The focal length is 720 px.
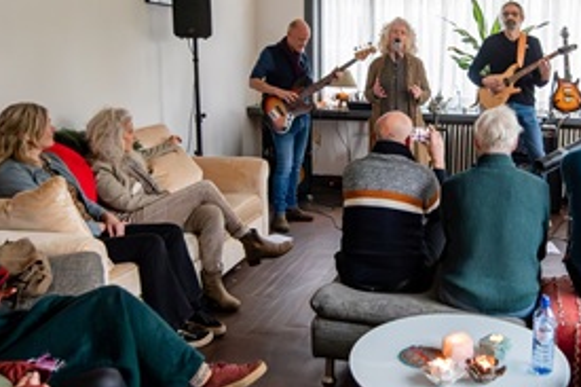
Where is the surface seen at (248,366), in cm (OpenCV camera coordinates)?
(-14, 62, 264)

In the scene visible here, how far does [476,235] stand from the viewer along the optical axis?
2.50 meters

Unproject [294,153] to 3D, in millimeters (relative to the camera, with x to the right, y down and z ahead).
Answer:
(53, -320, 5710)

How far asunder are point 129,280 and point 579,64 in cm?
488

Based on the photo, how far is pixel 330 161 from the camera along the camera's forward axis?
692 cm

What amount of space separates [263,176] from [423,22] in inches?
113

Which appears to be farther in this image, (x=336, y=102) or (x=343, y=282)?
(x=336, y=102)

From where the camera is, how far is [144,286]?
3.24 meters

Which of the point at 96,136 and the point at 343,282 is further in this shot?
the point at 96,136

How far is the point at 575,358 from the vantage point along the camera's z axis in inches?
92.4

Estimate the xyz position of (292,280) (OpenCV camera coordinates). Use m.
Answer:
(0.03, 0.51, 4.29)

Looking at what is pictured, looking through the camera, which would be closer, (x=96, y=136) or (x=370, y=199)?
(x=370, y=199)

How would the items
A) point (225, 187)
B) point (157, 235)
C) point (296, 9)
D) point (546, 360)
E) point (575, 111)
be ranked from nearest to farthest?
1. point (546, 360)
2. point (157, 235)
3. point (225, 187)
4. point (575, 111)
5. point (296, 9)

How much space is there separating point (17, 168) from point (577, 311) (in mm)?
2357

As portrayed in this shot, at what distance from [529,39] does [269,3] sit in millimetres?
2749

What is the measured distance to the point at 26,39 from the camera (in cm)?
387

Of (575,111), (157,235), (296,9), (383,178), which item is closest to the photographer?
(383,178)

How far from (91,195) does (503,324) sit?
2.17 meters

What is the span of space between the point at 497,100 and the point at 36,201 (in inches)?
141

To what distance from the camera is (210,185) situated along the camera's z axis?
13.2 feet

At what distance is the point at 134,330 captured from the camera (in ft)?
7.33

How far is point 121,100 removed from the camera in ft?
15.8

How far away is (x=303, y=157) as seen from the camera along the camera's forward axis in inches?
241
